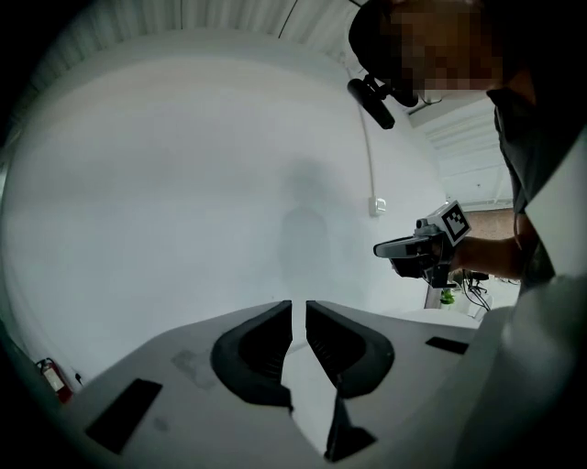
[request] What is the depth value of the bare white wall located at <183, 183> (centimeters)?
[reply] About 33.0 cm from the camera.
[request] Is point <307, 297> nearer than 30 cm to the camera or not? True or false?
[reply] false
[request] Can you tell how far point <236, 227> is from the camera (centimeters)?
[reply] Roughly 39.7 cm from the viewpoint.
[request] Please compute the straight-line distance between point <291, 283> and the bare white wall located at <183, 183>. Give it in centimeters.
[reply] About 46.9 cm apart.
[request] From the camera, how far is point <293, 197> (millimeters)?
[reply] About 469 mm from the camera.
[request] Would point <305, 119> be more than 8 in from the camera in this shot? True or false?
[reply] true
